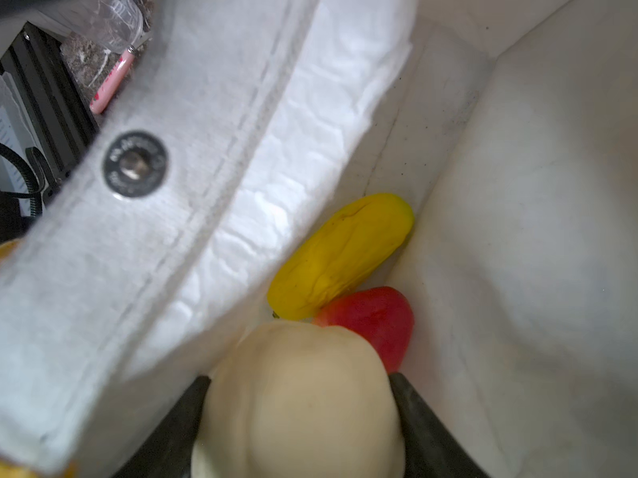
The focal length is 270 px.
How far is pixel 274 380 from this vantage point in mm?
70

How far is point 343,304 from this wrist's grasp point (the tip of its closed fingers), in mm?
85

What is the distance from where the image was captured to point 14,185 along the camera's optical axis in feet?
1.067

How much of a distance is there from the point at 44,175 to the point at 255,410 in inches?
16.09

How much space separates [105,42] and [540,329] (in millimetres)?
463

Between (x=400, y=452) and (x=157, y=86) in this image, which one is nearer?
(x=157, y=86)

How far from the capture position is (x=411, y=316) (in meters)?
0.177

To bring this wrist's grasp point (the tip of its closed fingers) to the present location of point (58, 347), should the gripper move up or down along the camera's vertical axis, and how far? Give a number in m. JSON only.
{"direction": "up", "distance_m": 0.027}

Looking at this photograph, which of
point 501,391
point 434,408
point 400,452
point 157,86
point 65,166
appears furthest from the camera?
point 65,166

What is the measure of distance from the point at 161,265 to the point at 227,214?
0.73 inches

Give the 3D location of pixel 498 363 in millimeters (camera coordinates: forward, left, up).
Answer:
(140, -88, -58)

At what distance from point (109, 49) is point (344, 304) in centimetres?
37.6

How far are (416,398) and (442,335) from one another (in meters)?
0.097

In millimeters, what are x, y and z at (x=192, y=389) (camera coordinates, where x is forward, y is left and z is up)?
(81, 39, -44)

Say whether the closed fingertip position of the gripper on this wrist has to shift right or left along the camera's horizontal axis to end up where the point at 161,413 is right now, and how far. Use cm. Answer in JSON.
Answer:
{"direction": "left", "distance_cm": 3.8}

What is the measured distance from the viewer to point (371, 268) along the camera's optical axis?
0.192 m

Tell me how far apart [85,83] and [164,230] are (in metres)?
0.385

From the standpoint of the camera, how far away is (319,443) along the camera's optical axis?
0.064 metres

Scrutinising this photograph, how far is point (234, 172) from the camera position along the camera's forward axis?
0.197 feet

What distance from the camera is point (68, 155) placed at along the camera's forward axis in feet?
0.960

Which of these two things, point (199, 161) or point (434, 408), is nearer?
point (199, 161)

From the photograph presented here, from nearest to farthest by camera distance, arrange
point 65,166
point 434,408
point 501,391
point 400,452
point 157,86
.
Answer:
point 157,86, point 400,452, point 501,391, point 434,408, point 65,166

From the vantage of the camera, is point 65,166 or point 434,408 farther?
point 65,166

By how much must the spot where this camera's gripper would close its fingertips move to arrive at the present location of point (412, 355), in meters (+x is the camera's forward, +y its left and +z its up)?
(0.086, -0.068, -0.021)

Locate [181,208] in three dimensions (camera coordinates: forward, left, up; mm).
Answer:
(59, 31, 6)

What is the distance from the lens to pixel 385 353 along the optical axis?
0.517ft

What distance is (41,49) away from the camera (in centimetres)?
32.5
